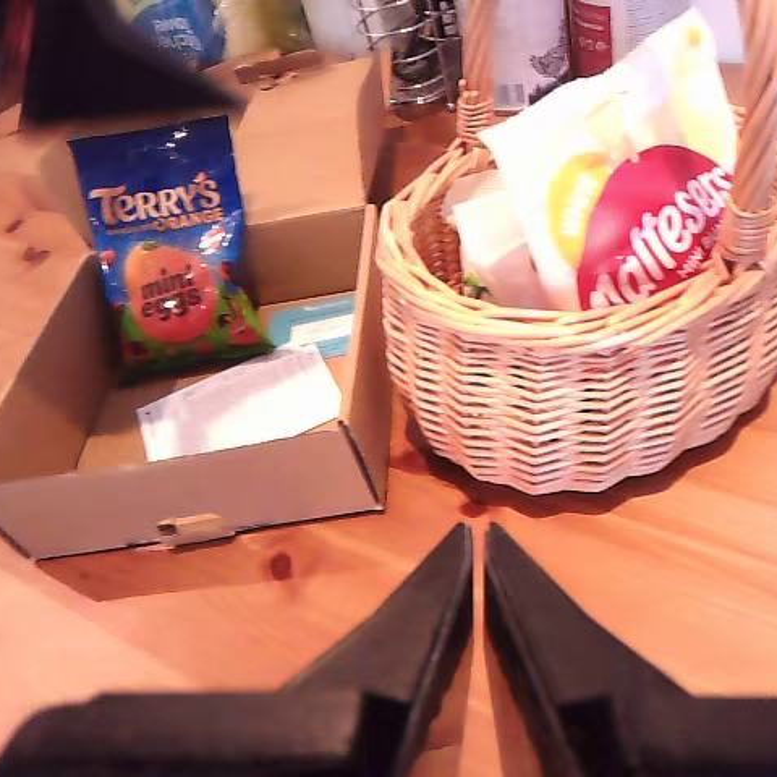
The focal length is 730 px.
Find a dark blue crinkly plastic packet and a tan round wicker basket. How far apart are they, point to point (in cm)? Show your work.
Dark blue crinkly plastic packet: pixel (157, 186), depth ~ 46.7 cm
Tan round wicker basket: pixel (546, 400), depth ~ 30.4 cm
Offset in the image plane ~ 26.5 cm
Depth offset = 46.7 - 30.4 = 16.3 cm
Distance = sqrt(offset in the image plane**2 + depth offset**2) = sqrt(26.5**2 + 16.3**2) = 31.1 cm
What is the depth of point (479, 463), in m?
0.346
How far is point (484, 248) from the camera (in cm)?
33.2
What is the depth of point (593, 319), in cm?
28.3
